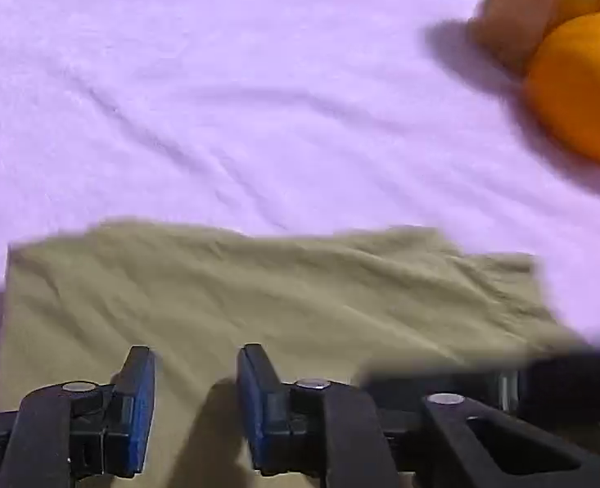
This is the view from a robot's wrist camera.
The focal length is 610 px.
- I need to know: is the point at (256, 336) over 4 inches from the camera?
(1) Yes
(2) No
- 1
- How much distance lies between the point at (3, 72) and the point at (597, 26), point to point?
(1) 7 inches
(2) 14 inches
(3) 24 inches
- 2
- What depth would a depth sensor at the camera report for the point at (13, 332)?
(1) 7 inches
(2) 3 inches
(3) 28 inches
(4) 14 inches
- 1
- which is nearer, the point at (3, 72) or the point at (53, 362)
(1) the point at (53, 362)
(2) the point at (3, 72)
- 1
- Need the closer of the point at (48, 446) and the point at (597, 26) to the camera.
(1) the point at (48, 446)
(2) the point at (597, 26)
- 1
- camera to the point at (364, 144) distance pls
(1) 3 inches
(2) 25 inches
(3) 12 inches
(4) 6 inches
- 3
